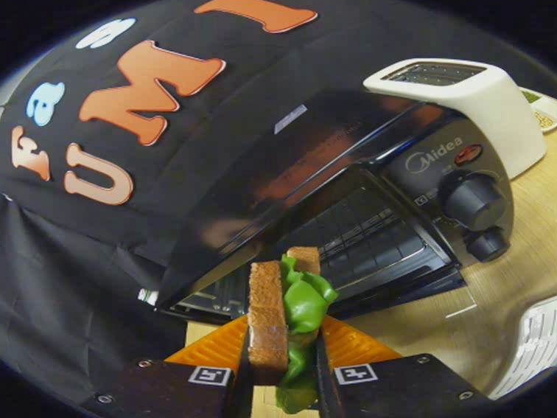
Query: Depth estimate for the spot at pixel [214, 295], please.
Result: about 315 millimetres
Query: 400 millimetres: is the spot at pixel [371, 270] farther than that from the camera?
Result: no
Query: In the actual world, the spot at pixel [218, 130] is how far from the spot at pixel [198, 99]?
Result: about 118 millimetres
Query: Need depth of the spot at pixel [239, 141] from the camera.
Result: about 651 millimetres
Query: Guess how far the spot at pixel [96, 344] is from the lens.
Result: about 633 millimetres
